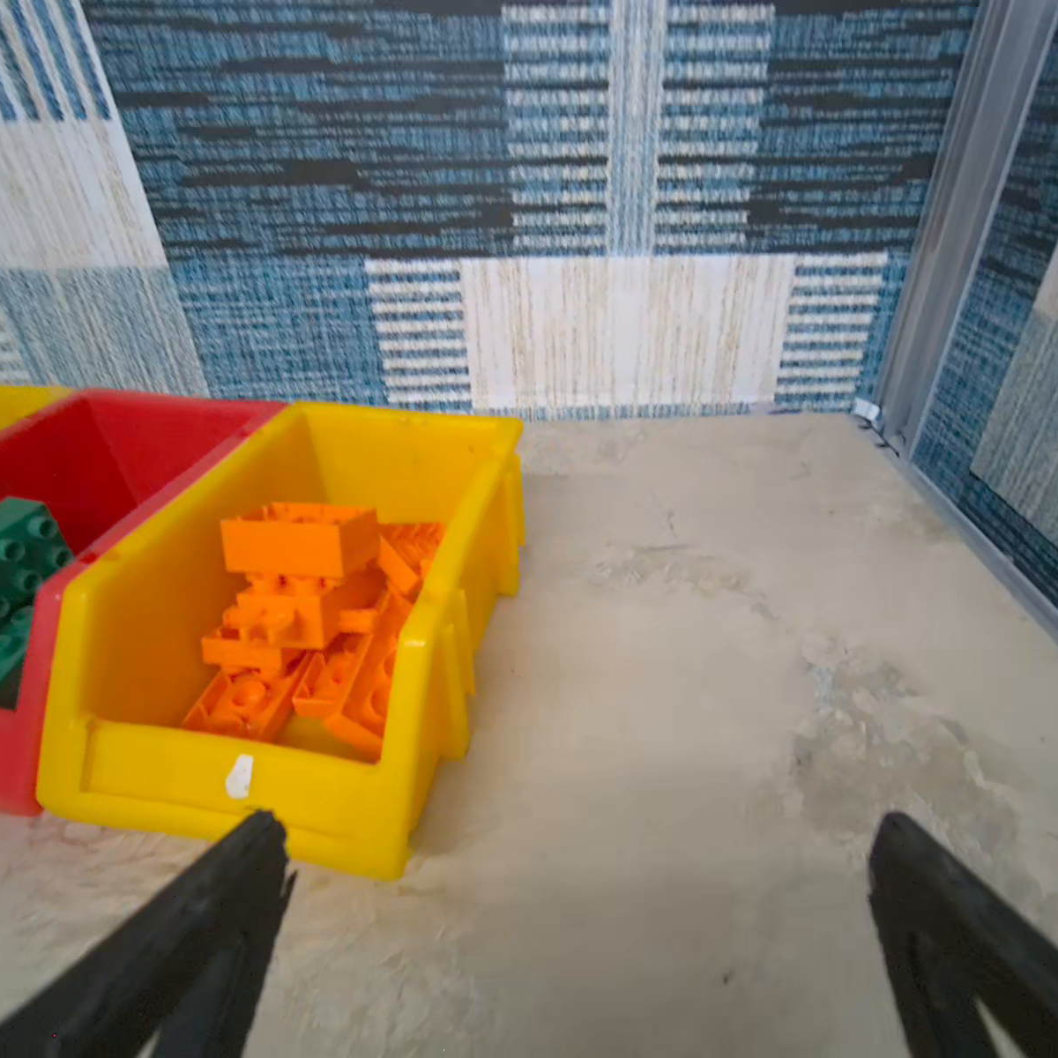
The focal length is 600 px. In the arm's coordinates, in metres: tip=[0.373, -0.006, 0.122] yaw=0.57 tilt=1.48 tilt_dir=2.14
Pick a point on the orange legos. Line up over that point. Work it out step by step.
Orange legos: at (309, 605)
Going straight down, the gripper lands: below the image
Error right in the image ≈ -0.098 m
Error up in the image ≈ 0.118 m
Image right, in the arm's axes = (cos(yaw), sin(yaw)) = (cos(0.57), sin(0.57)) = (0.842, 0.540)
Image up, in the arm's axes = (-sin(yaw), cos(yaw)) = (-0.540, 0.842)
Move = error right · image right + error up · image up = -0.098 · (0.842, 0.540) + 0.118 · (-0.540, 0.842) = (-0.146, 0.046) m
New position = tip + move = (0.373, -0.006) + (-0.146, 0.046) = (0.227, 0.040) m
Distance to move = √((-0.146)² + 0.046²) = 0.153 m
Lined up before the move (within 0.02 m)? 0.153 ≥ 0.02, so no
